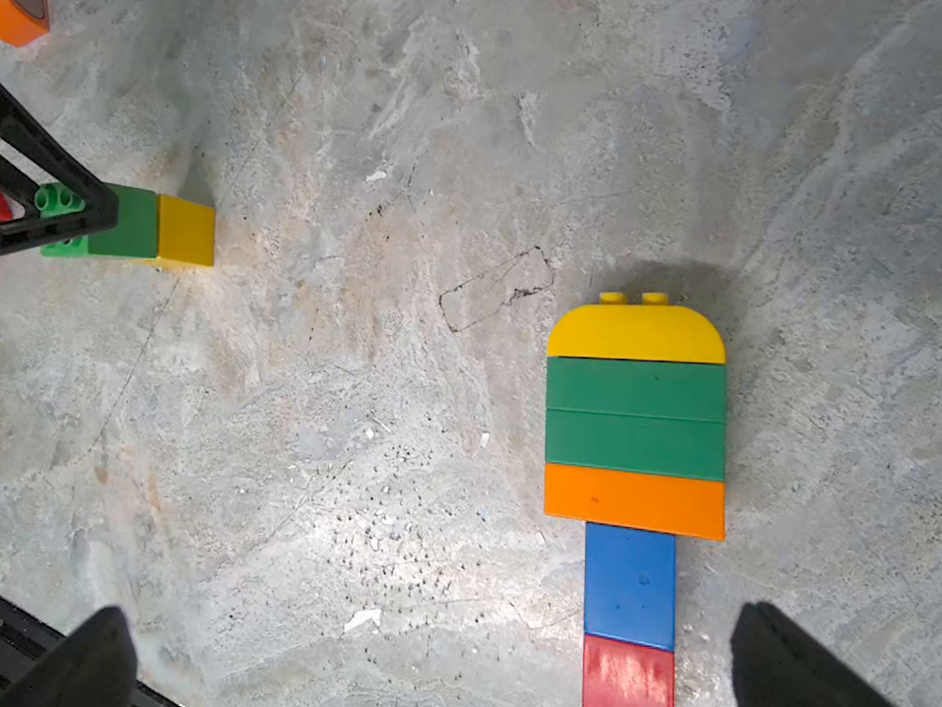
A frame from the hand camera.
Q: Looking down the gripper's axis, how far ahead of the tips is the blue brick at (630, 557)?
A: around 9.8 cm
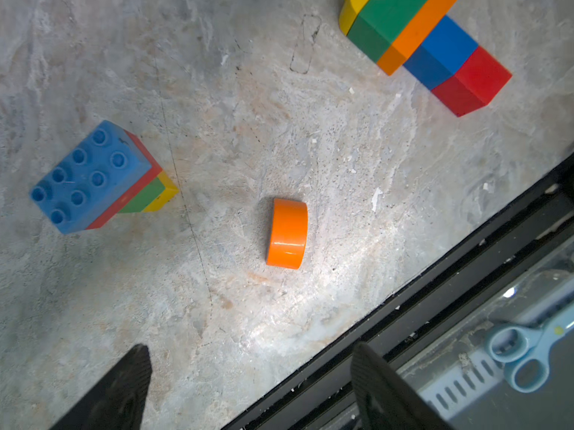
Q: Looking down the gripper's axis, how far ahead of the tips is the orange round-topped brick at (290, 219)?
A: around 13.7 cm
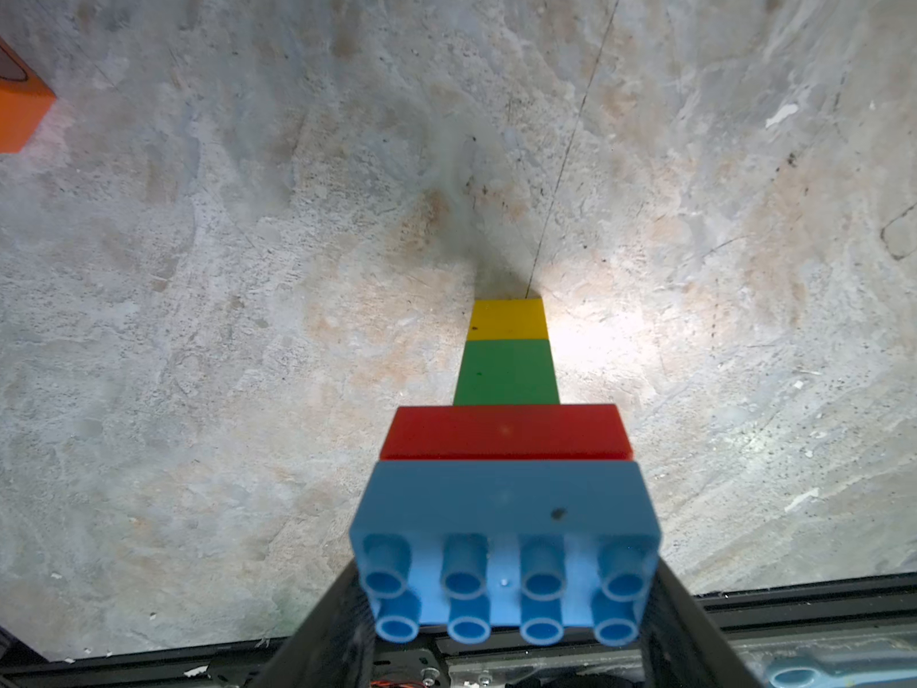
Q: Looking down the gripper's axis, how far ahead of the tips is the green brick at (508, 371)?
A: around 5.1 cm
